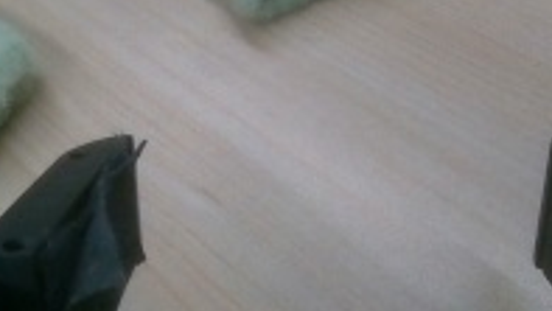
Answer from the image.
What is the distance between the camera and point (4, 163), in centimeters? 15.3 cm
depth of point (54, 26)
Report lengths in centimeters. 17.1 cm
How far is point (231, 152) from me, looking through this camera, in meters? 0.145 m
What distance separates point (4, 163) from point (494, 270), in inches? 4.6 in
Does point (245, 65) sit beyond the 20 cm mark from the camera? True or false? false
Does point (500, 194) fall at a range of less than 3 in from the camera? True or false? false
